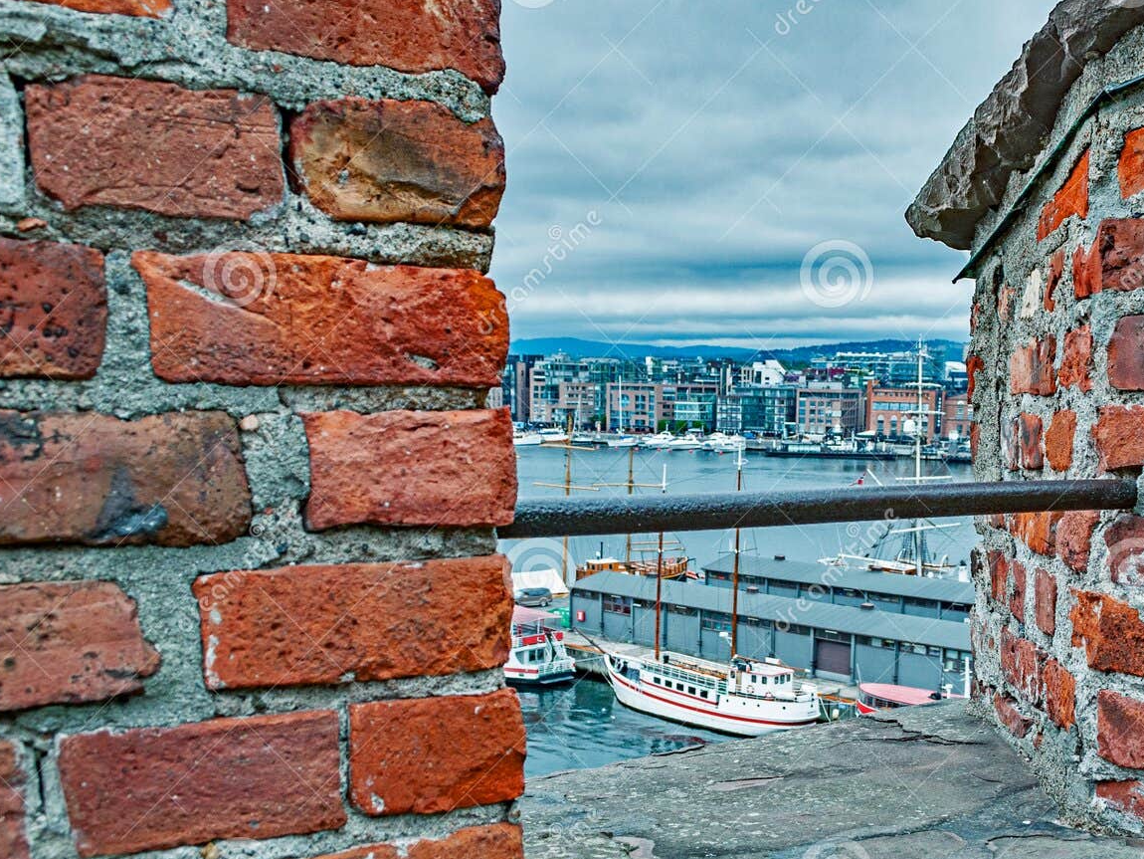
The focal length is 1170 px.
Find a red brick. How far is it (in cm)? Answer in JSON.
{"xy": [319, 322], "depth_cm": 93.1}
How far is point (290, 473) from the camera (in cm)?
93.3
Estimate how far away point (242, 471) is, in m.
0.927
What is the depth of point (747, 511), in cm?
103.9
